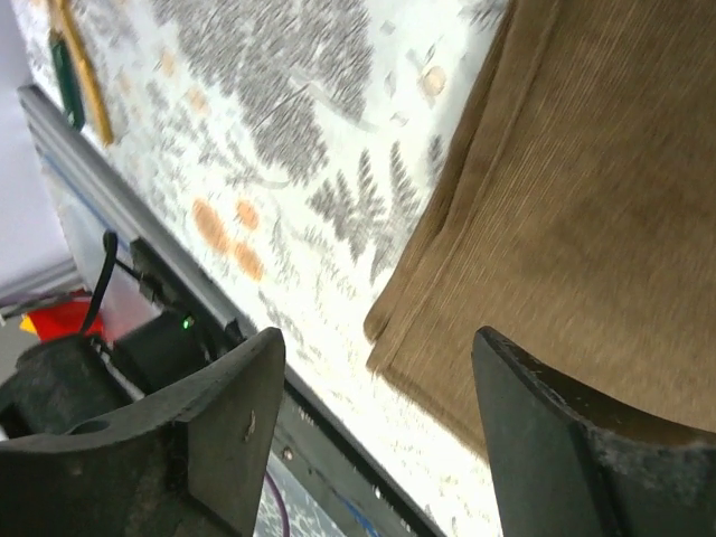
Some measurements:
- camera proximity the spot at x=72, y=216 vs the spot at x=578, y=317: spot at x=578, y=317
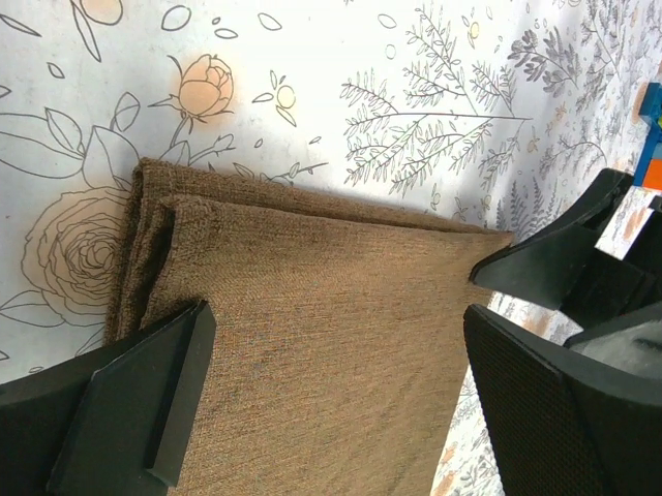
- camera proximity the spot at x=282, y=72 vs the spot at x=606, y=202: spot at x=282, y=72
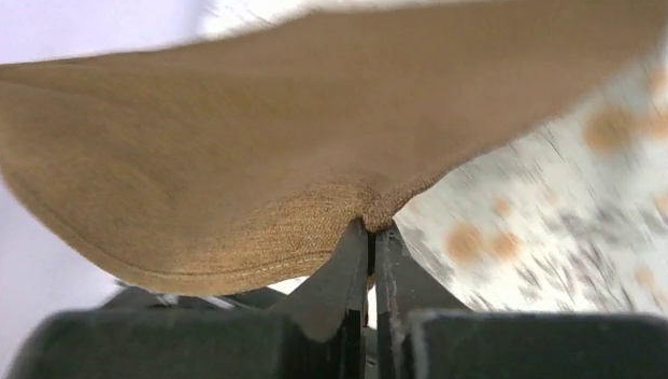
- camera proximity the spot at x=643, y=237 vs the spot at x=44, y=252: spot at x=643, y=237
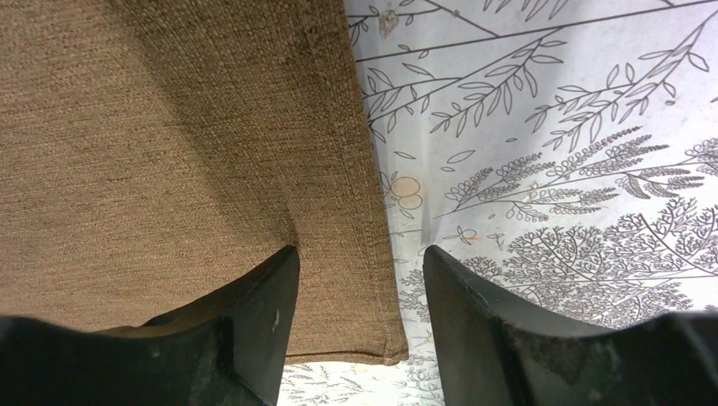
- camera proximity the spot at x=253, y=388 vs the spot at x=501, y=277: spot at x=253, y=388
